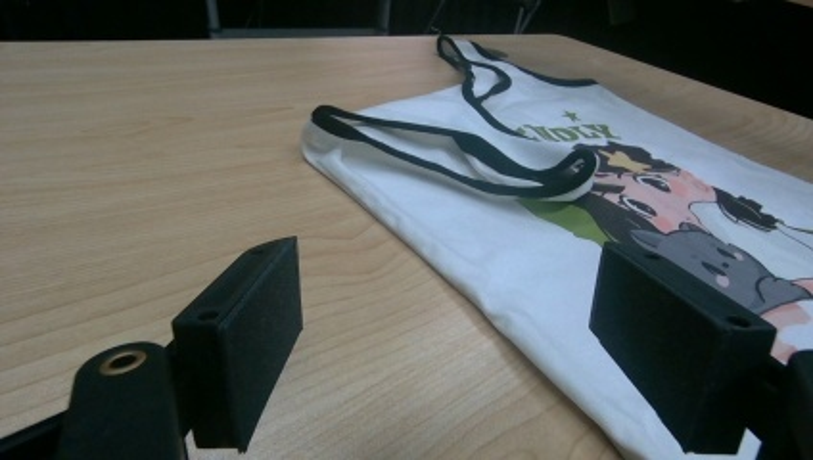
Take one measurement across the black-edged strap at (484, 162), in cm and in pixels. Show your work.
True size: about 14.4 cm
Opposite edges: (338, 137), (587, 180)
Apparent size = sqrt((587 - 338)^2 + (180 - 137)^2) = 253 px
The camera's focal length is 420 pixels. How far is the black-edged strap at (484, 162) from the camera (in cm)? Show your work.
Depth = focal length * true size / apparent size = 420 * 14.4 / 253 = 23.9 cm
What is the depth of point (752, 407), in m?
0.066
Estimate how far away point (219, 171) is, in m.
0.233
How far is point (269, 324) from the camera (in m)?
0.081
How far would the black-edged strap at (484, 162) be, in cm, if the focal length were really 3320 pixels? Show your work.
Depth = focal length * true size / apparent size = 3320 * 14.4 / 253 = 189.0 cm
